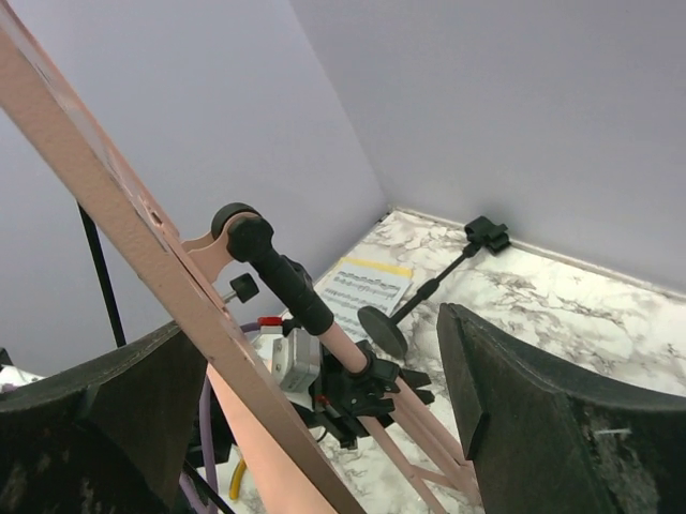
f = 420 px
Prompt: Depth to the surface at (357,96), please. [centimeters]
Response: 90.2 cm

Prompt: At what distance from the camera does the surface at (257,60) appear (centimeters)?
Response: 81.8 cm

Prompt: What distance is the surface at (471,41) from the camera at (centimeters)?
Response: 60.6 cm

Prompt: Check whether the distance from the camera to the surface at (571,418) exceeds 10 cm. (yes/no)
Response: no

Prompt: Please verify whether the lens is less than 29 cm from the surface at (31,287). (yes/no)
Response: no

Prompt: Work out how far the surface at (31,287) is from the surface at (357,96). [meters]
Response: 0.714 m

